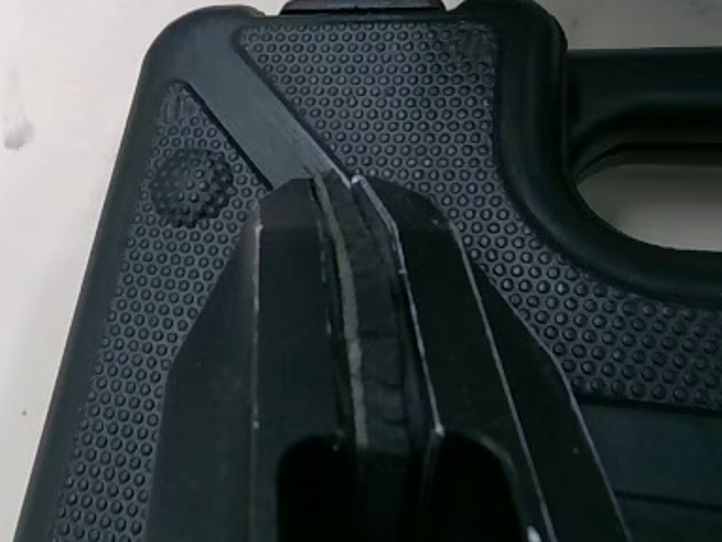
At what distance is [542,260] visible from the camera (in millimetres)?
94

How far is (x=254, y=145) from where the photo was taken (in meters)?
0.107

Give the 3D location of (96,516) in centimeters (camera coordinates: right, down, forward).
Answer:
(-3.4, 3.2, 9.5)

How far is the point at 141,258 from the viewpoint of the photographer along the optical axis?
0.106 m

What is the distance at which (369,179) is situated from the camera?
0.089 m

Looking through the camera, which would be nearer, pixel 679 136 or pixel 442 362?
pixel 442 362

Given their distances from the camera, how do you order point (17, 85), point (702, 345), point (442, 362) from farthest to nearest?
point (17, 85)
point (702, 345)
point (442, 362)

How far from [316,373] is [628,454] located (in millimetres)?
43

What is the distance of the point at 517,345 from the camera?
2.67 inches

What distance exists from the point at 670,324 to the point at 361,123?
4.9 cm

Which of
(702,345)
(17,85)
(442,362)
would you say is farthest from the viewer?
(17,85)

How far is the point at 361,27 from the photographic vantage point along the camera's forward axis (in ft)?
0.365

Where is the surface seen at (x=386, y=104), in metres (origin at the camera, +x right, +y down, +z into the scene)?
(0.004, -0.025, 0.108)

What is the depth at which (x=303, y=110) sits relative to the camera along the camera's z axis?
108 millimetres

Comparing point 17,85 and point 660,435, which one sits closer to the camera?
point 660,435

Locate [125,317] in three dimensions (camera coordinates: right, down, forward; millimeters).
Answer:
(-34, 7, 105)

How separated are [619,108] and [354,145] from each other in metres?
0.039

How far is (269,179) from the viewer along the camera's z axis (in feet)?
0.341

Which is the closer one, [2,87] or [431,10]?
[431,10]

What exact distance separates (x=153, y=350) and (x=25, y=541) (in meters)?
0.029

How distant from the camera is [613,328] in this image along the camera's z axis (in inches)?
3.52

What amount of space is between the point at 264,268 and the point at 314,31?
0.199 ft

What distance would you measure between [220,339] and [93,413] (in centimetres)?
4.8
